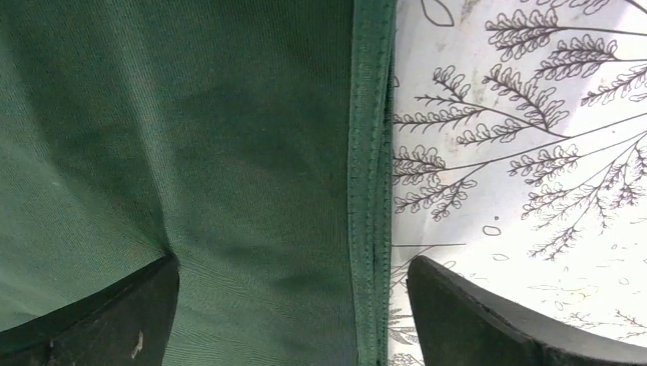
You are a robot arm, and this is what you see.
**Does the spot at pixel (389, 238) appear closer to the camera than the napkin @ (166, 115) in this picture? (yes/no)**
No.

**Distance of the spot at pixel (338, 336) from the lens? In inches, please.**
~7.0 in.

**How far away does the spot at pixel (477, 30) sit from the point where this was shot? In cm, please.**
~10.0 cm.

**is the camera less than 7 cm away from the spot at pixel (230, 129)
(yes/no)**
No.

